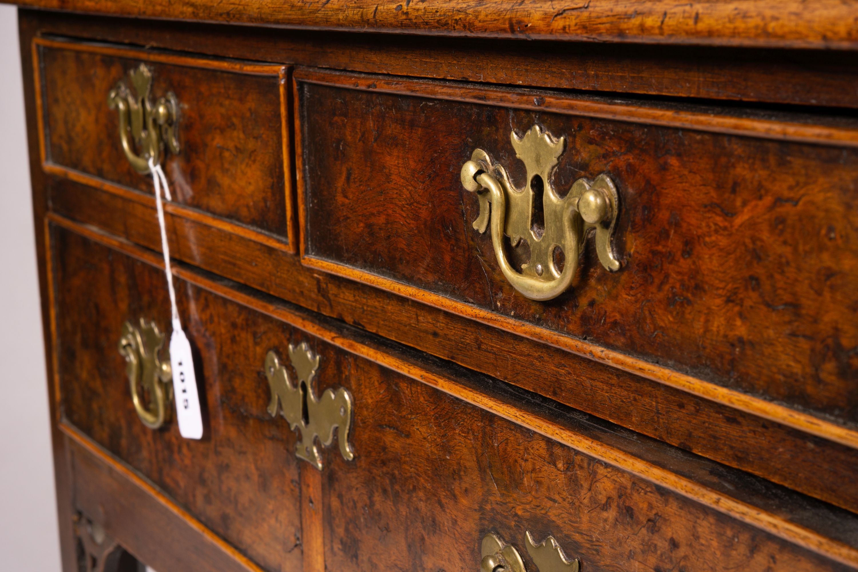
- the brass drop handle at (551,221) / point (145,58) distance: 31 centimetres
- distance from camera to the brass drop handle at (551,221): 57 centimetres
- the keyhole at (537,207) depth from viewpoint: 58 centimetres
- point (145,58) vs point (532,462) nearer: point (532,462)
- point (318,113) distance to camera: 68 centimetres
